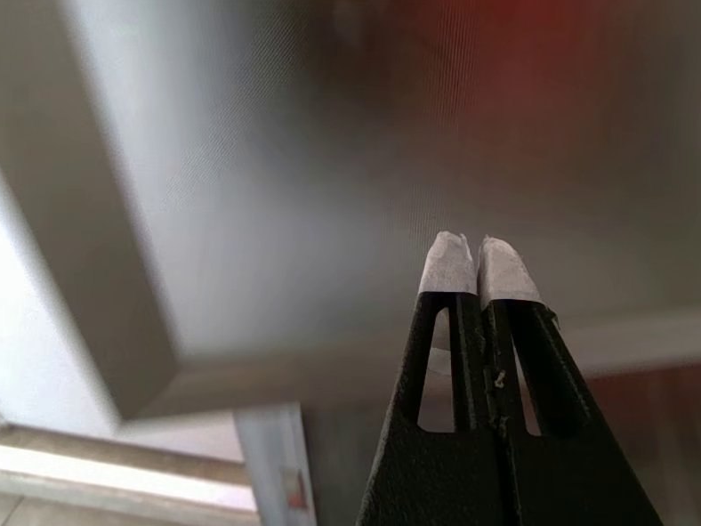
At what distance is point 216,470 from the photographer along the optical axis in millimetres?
1100

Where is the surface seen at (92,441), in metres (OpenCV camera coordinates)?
(-0.480, 0.334, 1.148)

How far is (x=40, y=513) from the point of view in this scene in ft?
4.097

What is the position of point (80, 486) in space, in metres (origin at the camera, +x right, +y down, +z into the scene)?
(-0.527, 0.441, 1.206)

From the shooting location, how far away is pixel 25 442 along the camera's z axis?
3.826 ft

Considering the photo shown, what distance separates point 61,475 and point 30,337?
386 mm

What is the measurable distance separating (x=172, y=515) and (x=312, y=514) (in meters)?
0.625

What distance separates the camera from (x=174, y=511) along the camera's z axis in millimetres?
1184

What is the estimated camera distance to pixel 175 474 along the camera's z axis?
1112 mm

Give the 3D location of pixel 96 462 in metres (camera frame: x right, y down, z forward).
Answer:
(-0.468, 0.372, 1.137)

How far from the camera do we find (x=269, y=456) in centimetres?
62.7

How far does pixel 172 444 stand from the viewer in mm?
1099

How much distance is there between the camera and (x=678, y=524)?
0.538 m

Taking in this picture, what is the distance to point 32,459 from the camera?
1188mm
